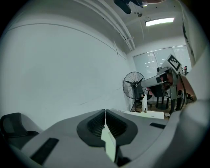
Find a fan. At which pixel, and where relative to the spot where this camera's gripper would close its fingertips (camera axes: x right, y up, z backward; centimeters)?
[134, 86], offset (85.2, 0.7, -119.7)

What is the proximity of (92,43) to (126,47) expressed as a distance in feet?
8.556

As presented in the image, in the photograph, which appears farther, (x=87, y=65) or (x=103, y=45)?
(x=103, y=45)

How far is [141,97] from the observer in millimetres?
1810

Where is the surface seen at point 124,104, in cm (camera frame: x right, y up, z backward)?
(54.3, -54.8, -127.1)

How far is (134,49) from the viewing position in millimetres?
2060

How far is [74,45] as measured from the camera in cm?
46.0

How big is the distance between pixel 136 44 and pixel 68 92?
335.6cm

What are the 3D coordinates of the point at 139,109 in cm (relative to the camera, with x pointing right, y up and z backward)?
(149.1, -107.1, -176.9)

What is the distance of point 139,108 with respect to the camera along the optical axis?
182.6 cm

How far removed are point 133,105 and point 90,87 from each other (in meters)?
2.209

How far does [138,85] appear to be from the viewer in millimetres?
1303

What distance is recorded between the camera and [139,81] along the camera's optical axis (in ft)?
4.225

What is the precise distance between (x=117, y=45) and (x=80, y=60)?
1859mm

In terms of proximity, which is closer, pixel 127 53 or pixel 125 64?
pixel 125 64

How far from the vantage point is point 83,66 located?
0.550 metres

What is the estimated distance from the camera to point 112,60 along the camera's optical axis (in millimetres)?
1079

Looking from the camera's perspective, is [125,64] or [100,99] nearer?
[100,99]
